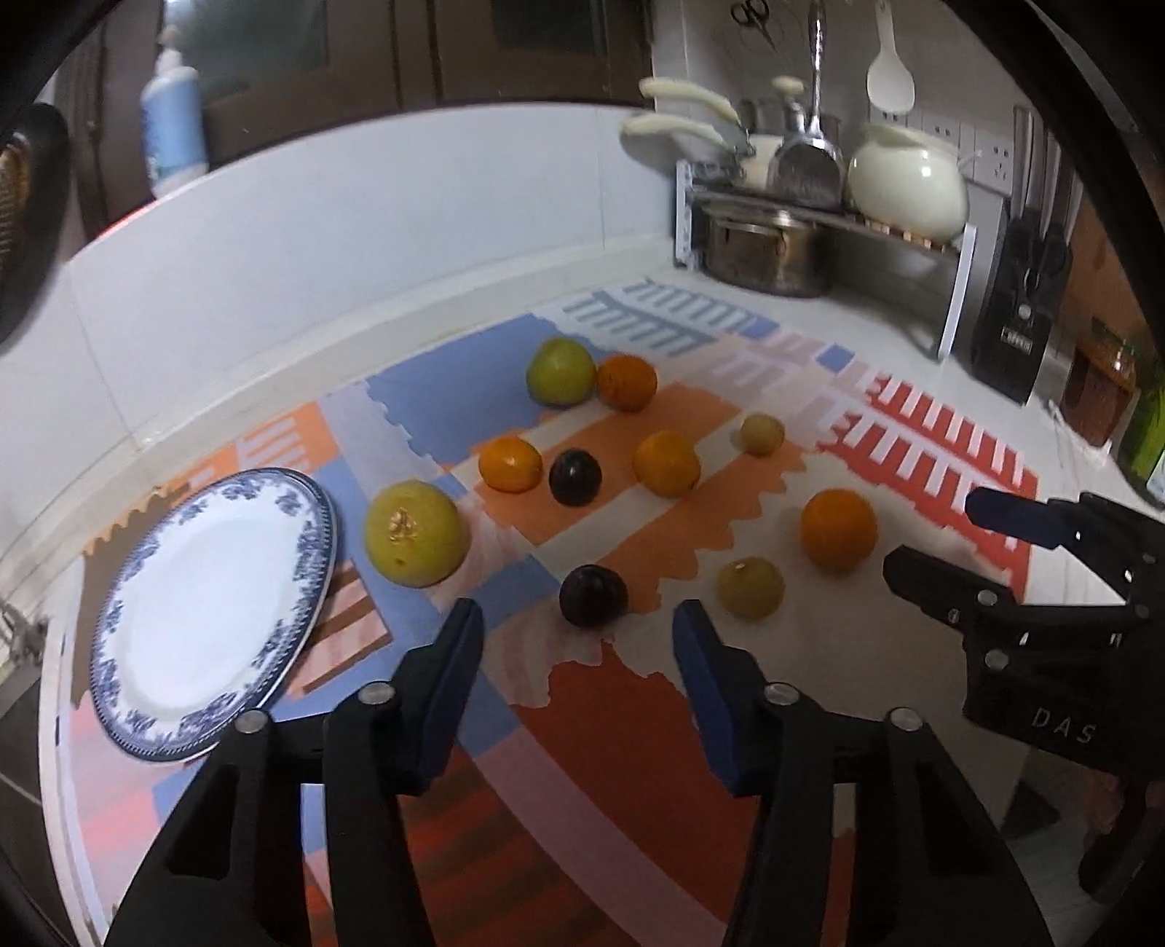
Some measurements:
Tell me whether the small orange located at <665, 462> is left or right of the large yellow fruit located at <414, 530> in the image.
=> right
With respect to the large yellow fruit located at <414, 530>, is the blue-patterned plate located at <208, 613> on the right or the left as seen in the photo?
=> left
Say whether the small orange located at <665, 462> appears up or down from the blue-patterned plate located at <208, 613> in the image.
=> up
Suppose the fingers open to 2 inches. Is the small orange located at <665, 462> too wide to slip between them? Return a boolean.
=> False
